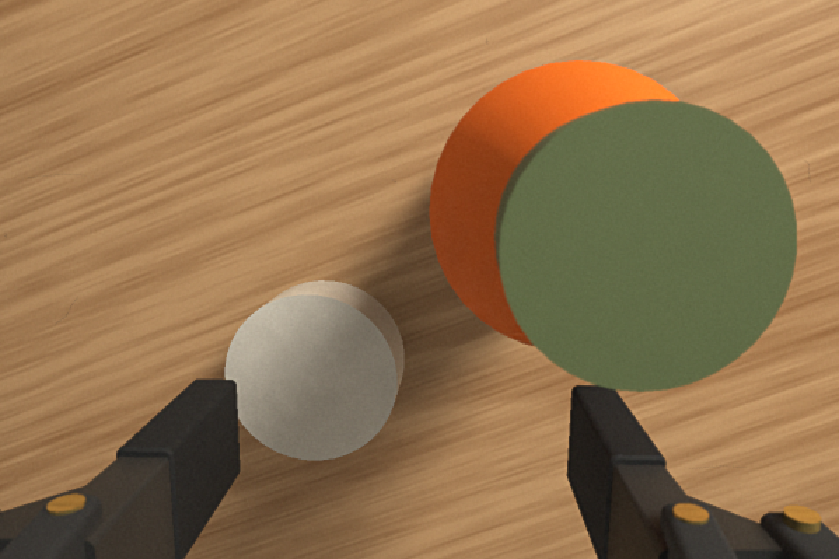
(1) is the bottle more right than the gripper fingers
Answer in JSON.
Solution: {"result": true}
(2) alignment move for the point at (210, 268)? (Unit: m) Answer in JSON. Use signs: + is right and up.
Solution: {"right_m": -0.073, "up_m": 0.020}
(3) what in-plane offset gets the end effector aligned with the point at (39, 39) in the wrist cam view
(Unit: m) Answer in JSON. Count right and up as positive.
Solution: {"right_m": -0.125, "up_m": 0.097}
